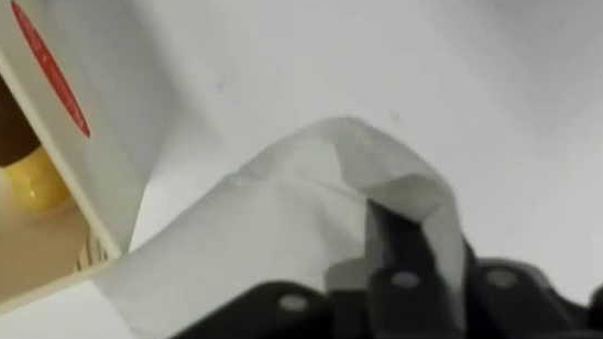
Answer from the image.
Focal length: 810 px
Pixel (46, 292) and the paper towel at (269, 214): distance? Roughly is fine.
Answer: 0.14 meters
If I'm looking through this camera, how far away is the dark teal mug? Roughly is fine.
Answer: can't see any dark teal mug
